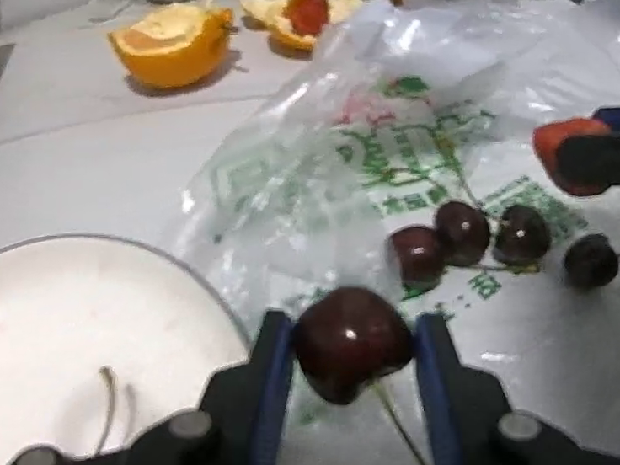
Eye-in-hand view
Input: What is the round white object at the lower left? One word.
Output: Plate
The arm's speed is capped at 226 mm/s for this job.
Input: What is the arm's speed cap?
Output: The arm's speed is capped at 226 mm/s.
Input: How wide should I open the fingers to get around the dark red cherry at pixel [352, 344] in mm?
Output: 26mm
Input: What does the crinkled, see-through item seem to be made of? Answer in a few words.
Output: Thin clear plastic
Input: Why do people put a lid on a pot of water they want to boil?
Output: A lid keeps heat in, so the water boils sooner.
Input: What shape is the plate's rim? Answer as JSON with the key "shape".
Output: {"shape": "round"}
